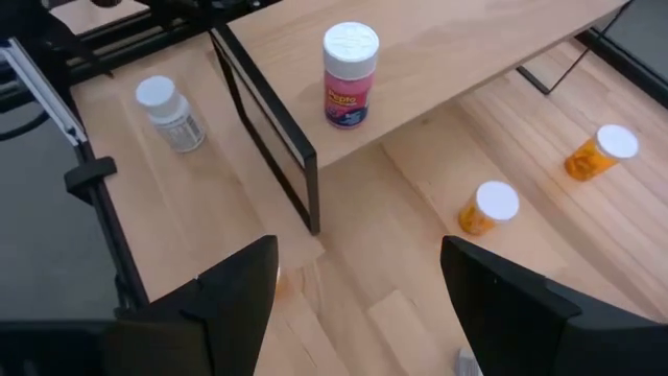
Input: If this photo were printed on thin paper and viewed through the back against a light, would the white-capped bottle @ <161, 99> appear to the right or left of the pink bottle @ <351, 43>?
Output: right
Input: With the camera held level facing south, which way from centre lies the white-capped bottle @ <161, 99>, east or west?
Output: east
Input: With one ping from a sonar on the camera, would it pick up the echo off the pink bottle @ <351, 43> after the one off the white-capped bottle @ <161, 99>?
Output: no
